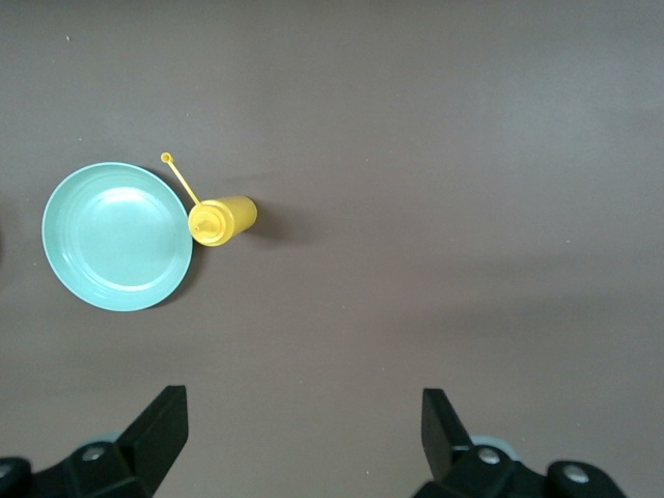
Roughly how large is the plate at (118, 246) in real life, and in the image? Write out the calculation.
True size ≈ 19.6 cm
Edge pixels: (62, 182), (172, 291)
Size in pixels = √((172 − 62)² + (291 − 182)²) = 155 px
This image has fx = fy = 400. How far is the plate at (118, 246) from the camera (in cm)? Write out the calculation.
Depth = focal length × true size / size in pixels = 400 × 19.6 / 155 = 50.6 cm
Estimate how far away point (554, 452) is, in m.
0.602
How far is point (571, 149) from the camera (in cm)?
52.9
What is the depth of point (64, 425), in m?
0.595
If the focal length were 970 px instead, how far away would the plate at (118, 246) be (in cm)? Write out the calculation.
Depth = focal length × true size / size in pixels = 970 × 19.6 / 155 = 122.7 cm
